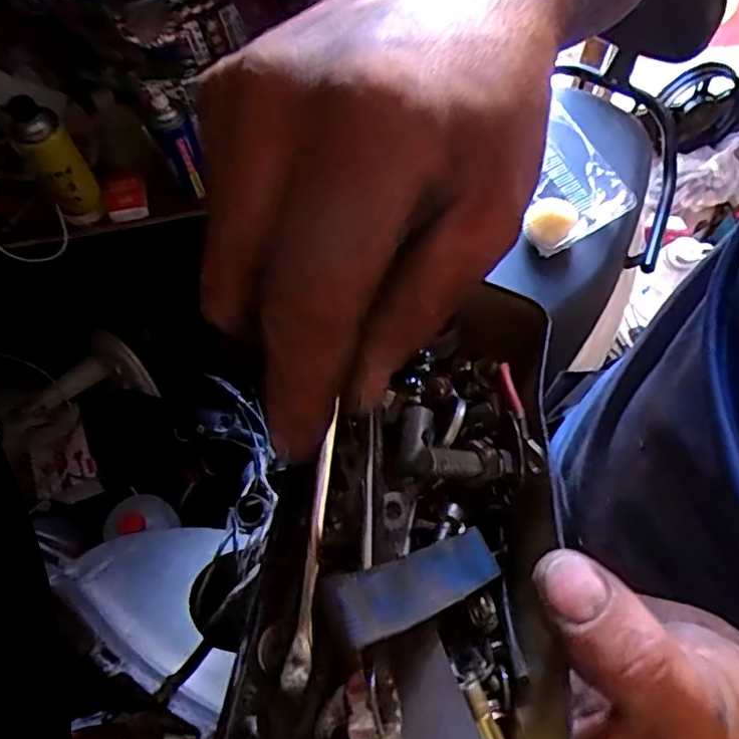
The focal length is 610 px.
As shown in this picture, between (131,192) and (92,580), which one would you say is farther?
(131,192)

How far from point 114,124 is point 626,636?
937 millimetres

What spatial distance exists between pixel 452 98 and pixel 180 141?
0.792 meters

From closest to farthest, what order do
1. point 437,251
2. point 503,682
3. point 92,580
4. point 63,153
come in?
point 437,251 → point 503,682 → point 92,580 → point 63,153

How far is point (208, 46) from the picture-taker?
83.7 centimetres

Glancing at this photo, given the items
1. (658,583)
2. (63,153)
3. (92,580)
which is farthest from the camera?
(63,153)

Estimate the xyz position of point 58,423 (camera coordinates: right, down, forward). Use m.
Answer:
(-0.655, 0.113, 1.320)

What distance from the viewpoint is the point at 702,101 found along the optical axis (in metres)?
1.769

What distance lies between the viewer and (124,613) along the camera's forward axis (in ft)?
1.535

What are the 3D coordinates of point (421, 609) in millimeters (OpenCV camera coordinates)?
(14, 62, 160)

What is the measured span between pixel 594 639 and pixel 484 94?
5.29 inches

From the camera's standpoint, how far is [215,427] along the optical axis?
799mm

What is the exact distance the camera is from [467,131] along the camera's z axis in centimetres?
13.7

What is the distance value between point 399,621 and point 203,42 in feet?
2.889

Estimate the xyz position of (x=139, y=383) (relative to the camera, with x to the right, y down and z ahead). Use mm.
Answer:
(-469, 27, 1270)

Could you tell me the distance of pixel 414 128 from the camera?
0.126m

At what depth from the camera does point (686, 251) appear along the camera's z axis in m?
1.457

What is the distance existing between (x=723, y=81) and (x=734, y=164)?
0.806 ft

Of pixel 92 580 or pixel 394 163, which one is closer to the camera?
pixel 394 163

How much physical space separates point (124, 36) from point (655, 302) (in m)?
1.352

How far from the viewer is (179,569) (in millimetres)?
502

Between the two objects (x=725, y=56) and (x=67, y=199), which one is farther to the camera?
(x=725, y=56)

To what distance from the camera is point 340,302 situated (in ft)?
0.438
